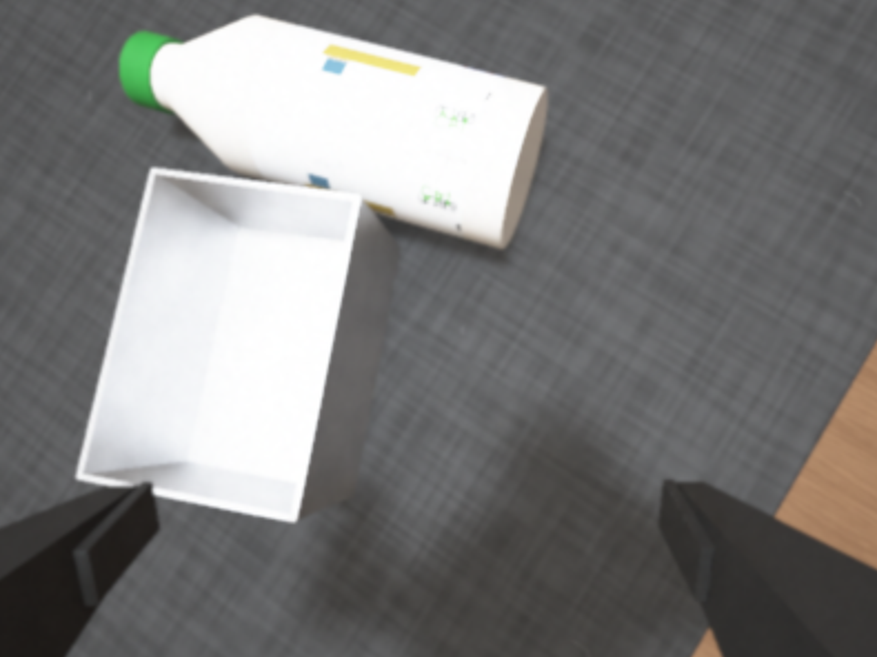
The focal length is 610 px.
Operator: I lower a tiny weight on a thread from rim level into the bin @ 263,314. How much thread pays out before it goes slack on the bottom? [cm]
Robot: 6 cm
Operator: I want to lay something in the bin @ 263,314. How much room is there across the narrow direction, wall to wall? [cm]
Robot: 7 cm
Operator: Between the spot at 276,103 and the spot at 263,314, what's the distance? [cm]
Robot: 9 cm
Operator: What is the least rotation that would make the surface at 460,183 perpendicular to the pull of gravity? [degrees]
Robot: 40 degrees
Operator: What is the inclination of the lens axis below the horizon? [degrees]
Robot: 78 degrees
